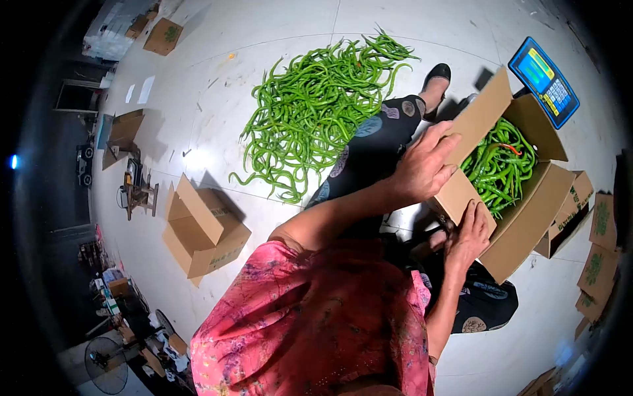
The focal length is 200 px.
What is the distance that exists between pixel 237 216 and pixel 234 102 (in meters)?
0.58

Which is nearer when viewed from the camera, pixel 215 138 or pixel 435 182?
pixel 435 182

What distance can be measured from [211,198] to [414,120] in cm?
92.0

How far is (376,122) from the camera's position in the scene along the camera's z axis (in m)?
0.34

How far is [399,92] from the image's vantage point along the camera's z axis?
2.203 feet

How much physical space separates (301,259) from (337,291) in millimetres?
83

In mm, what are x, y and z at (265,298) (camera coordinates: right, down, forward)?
(-65, 112, 206)

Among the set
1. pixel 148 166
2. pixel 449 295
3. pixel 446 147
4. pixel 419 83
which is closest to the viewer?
pixel 446 147

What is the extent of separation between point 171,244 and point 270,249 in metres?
0.83

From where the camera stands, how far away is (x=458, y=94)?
2.072ft

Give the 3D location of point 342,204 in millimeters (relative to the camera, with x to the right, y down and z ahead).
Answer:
(31, 7, 320)

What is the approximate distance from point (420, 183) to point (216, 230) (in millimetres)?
677

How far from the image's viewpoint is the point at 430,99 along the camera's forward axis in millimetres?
550

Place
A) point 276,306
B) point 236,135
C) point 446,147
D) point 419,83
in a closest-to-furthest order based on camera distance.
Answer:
point 276,306 < point 446,147 < point 419,83 < point 236,135

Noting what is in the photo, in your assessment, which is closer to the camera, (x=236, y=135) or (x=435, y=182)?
(x=435, y=182)

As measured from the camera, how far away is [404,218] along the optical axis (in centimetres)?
72.2

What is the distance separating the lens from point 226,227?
82.4cm

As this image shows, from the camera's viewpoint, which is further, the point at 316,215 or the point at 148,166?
the point at 148,166

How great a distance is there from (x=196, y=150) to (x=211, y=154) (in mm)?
150

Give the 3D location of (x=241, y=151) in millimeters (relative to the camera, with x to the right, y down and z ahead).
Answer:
(-385, -229, 887)

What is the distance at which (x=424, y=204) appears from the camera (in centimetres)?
70.3

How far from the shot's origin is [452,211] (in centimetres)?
37.0

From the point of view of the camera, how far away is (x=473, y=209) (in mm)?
347
